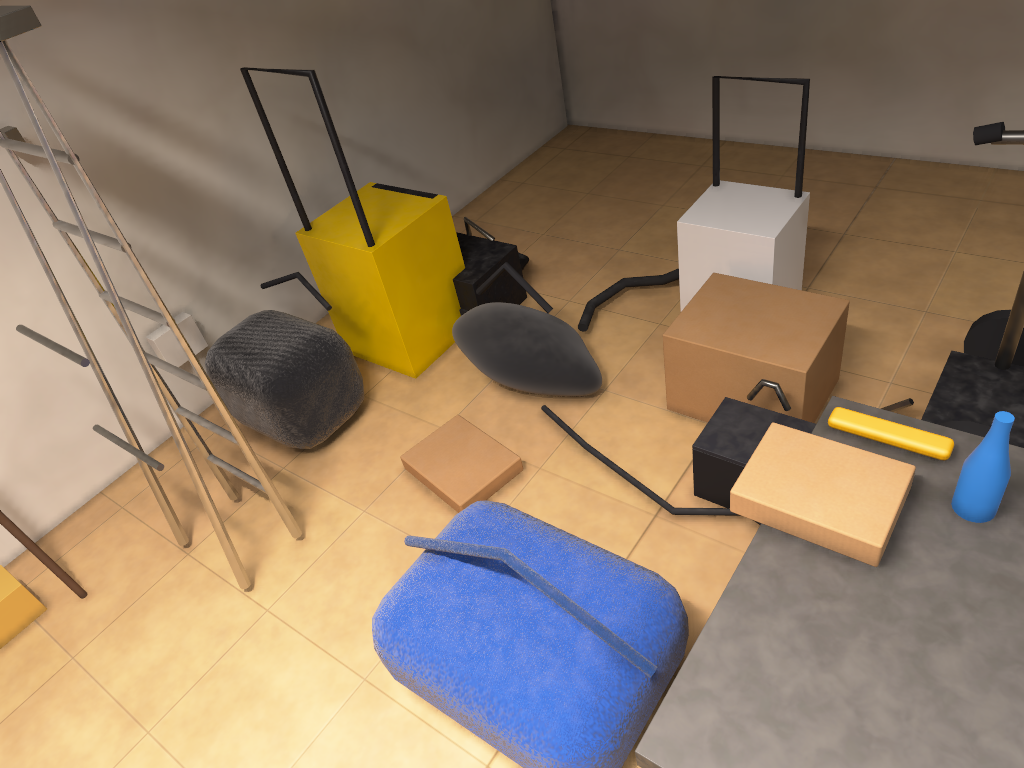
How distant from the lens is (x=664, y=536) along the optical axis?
7.560 ft

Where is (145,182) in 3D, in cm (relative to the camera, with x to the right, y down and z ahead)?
(-135.7, -74.6, 275.1)

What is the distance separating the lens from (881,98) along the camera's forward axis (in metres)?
3.630

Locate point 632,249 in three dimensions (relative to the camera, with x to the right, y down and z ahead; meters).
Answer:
(0.579, -0.646, 3.569)

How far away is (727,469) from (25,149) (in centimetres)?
203.1

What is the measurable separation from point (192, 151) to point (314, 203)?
0.624 metres

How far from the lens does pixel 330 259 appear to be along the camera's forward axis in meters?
2.924

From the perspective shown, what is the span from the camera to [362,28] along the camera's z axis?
10.935 feet

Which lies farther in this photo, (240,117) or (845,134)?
(845,134)

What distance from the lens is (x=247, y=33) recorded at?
9.541 feet

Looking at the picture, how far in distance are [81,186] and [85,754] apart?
1822 mm

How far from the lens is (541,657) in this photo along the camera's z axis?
5.677ft

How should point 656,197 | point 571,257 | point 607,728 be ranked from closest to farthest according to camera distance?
point 607,728, point 571,257, point 656,197

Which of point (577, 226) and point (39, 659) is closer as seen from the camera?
point (39, 659)

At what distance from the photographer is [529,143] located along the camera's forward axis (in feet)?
14.909

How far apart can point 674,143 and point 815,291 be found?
1.659 meters

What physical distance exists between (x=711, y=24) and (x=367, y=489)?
300.5 centimetres

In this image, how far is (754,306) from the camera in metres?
2.514

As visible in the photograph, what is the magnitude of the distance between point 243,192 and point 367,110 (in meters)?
0.766

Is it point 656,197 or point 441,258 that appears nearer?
point 441,258

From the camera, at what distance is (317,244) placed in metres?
2.911

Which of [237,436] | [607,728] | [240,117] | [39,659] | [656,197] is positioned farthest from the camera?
[656,197]

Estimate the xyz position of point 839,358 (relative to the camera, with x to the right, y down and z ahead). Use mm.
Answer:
(1134, -88, 2573)
